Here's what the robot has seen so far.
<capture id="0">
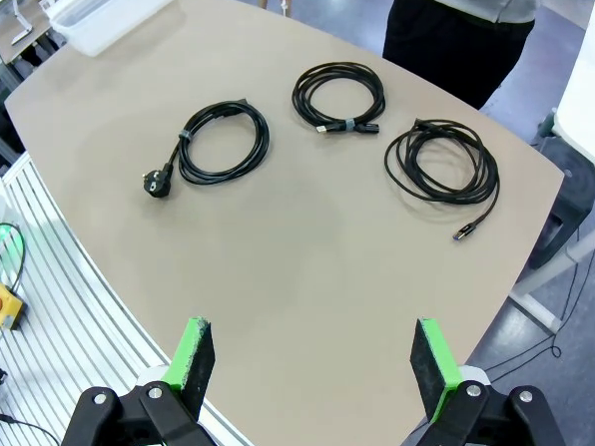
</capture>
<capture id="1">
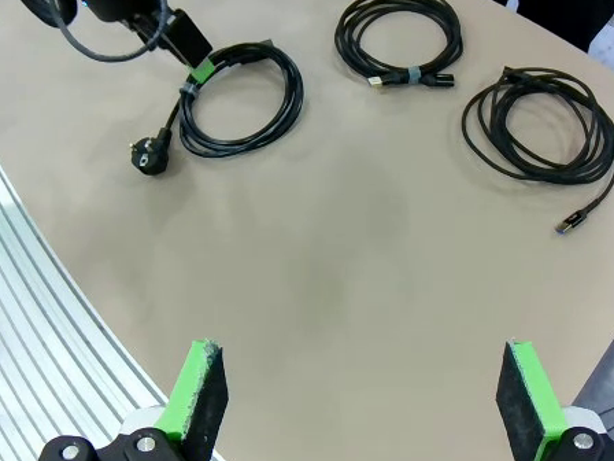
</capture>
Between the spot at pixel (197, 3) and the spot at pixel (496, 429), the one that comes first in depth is the spot at pixel (496, 429).
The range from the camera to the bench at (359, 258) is 461 millimetres.
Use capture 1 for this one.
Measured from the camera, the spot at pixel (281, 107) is 532 millimetres away.
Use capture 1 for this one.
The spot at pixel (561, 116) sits 487 millimetres from the camera.
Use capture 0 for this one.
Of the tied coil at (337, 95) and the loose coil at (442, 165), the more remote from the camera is the tied coil.
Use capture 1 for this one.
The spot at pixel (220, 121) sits 553 millimetres from the camera.
